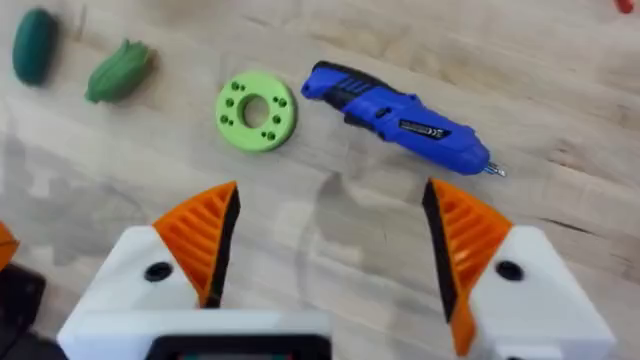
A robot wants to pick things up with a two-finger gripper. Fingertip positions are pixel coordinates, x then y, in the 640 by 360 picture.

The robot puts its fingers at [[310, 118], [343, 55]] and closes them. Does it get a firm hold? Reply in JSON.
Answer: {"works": false, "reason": "off_balance"}

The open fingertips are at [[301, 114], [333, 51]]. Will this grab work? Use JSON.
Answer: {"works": false, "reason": "off_balance"}

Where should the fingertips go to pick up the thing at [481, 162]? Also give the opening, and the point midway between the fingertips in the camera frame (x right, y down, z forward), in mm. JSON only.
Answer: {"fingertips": [[378, 150], [411, 85]], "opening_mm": 77, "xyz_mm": [76, -60, 393]}

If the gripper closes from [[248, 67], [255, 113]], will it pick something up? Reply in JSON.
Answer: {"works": true}

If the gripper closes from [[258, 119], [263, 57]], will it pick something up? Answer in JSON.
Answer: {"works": true}

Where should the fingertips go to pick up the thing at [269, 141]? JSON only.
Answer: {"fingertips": [[259, 110], [278, 70]]}

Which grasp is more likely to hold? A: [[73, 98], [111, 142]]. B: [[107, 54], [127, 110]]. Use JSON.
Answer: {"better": "B", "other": "misses"}

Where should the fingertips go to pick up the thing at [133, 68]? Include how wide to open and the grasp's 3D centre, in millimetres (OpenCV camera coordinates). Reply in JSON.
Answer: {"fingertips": [[110, 51], [147, 96]], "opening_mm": 73, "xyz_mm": [-234, -121, 437]}

